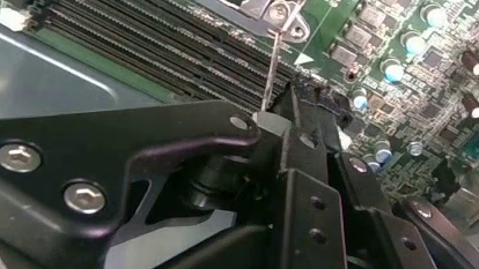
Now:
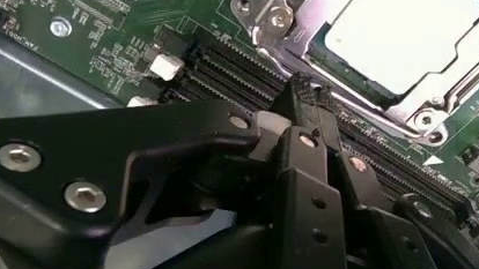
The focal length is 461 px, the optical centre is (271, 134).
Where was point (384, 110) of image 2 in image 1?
[239, 6]
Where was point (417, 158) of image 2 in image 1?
[287, 58]
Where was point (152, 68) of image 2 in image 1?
out of view
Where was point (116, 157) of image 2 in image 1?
on the gripper
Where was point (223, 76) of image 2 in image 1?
out of view
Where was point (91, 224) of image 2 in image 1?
on the gripper
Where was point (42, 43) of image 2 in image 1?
out of view
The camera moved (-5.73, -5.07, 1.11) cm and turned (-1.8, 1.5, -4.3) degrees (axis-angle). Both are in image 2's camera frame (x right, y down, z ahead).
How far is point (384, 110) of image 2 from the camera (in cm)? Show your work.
In image 1: (239, 6)
Lens distortion: small
With the camera's turn undone = (239, 6) rotated by (1.8, -1.5, 4.3) degrees = (237, -13)
Disparity in x = 237 - 384 = -147 px
Pixels from centre = 237 - 271 = -34 px
Depth = (focal length × move right - pixels from centre × move ahead) / disparity = (461 × (-5.73) - (-34) × 1.11) / (-147) = (-2641.53 - (-37.74)) / (-147) = -2603.79 / (-147) = 17.7 cm
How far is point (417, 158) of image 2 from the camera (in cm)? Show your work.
In image 1: (287, 58)
Lens distortion: small
With the camera's turn undone = (287, 58) rotated by (1.8, -1.5, 4.3) degrees = (281, 44)
Disparity in x = 281 - 417 = -136 px
Pixels from centre = 281 - 271 = 10 px
Depth = (focal length × move right - pixels from centre × move ahead) / disparity = (461 × (-5.73) - 10 × 1.11) / (-136) = (-2641.53 - 11.1) / (-136) = -2652.63 / (-136) = 19.5 cm
